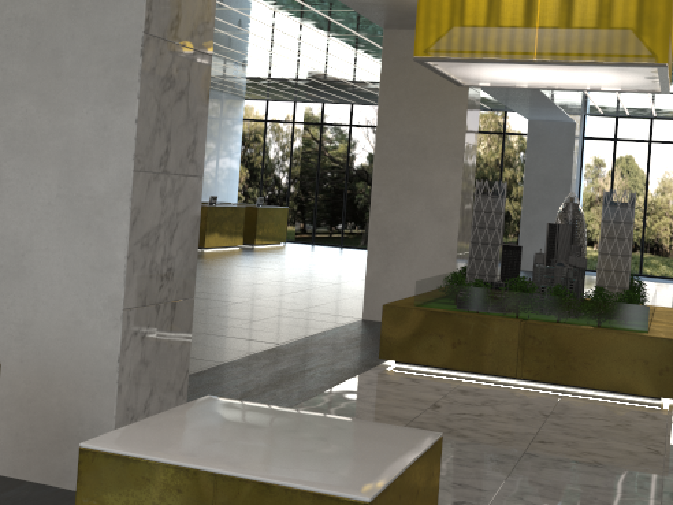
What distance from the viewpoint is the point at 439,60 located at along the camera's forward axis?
15.6m

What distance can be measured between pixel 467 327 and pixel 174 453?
11193 mm

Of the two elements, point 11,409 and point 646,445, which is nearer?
point 11,409

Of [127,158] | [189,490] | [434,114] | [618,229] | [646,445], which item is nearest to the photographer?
[189,490]

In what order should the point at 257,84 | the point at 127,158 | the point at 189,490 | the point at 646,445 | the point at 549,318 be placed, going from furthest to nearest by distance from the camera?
the point at 257,84 > the point at 549,318 > the point at 646,445 > the point at 127,158 > the point at 189,490

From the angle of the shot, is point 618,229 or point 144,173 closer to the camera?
point 144,173

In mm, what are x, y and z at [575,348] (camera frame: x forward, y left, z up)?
(15644, -2932, -1187)

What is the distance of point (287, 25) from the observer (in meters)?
25.8

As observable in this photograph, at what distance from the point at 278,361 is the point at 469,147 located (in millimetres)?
7811

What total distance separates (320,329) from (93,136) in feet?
38.7

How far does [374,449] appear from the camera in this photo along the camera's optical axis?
5581 mm

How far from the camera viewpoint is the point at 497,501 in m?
9.65

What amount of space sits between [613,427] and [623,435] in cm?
42

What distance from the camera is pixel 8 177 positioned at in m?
8.53

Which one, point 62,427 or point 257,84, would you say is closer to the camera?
point 62,427

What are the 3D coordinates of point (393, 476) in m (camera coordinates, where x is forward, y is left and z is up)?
(5.09, -0.21, -0.94)

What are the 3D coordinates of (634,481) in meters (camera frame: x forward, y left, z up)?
(10.97, -2.52, -1.98)

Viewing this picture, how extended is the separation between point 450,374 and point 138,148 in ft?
28.7

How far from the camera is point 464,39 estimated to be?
15.5m

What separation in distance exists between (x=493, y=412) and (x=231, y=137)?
3573 cm

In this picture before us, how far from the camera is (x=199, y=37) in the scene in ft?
30.2

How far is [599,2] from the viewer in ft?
49.5

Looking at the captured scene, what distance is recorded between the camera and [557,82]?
1774 cm
